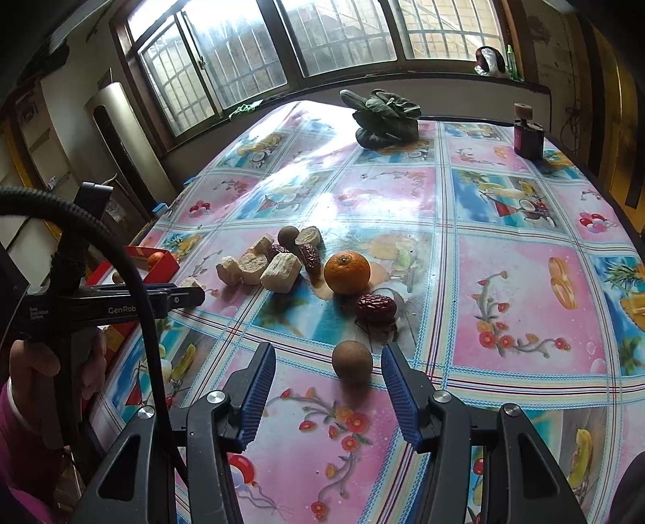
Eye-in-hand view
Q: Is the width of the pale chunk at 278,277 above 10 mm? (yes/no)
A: yes
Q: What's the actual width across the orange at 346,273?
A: 34 mm wide.
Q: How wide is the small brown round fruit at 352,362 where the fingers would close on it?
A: It measures about 23 mm.
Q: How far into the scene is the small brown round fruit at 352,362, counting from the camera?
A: Estimated at 132 mm.
